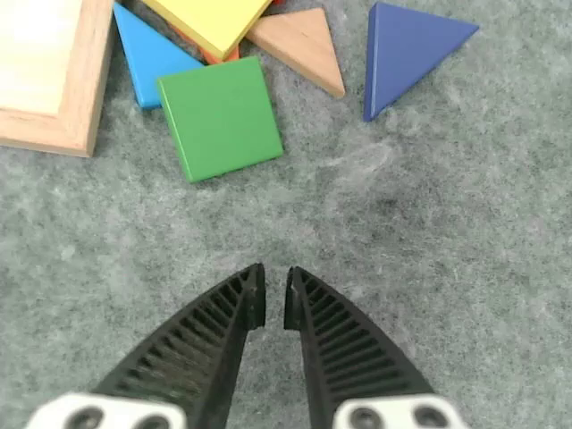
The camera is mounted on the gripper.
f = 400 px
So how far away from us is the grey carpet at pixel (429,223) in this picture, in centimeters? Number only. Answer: 16.2
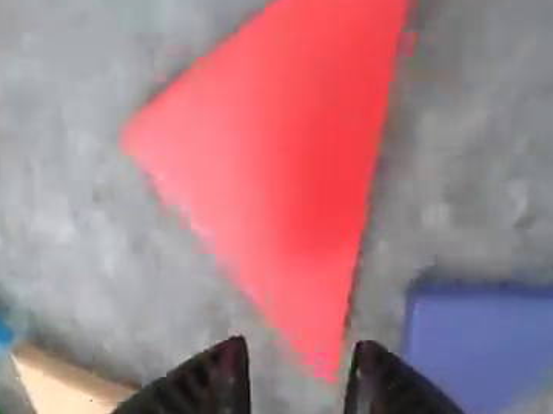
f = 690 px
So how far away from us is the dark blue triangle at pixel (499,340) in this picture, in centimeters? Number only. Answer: 15.1
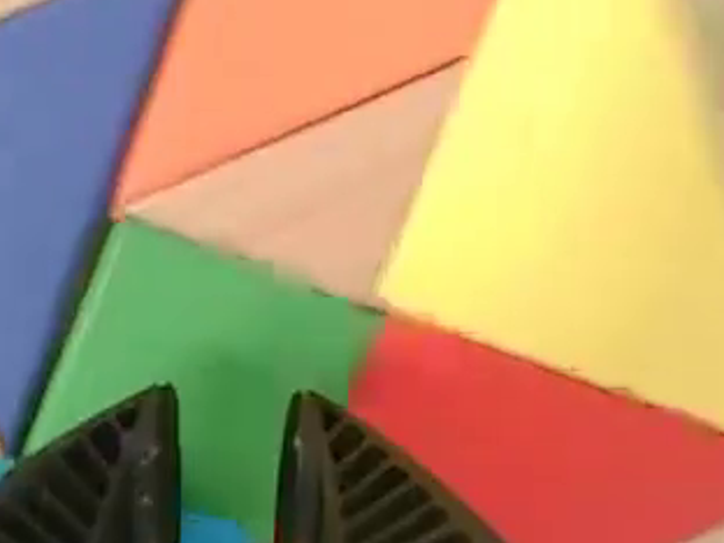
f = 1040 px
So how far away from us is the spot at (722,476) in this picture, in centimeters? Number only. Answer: 15.6
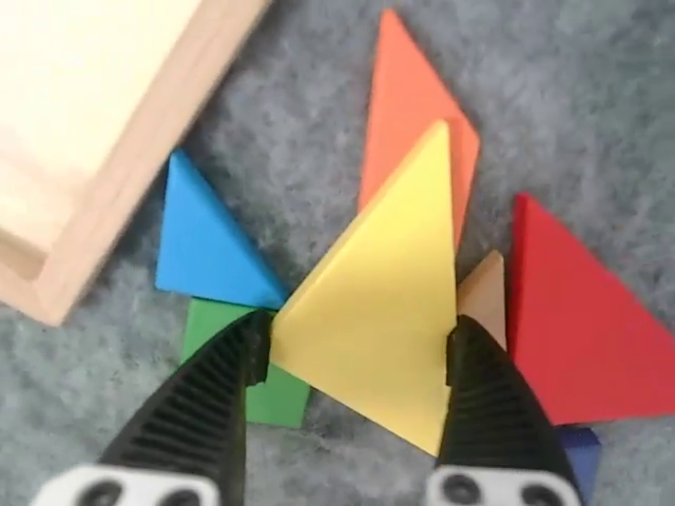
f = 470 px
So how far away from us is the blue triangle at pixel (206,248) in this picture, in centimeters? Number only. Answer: 11.3
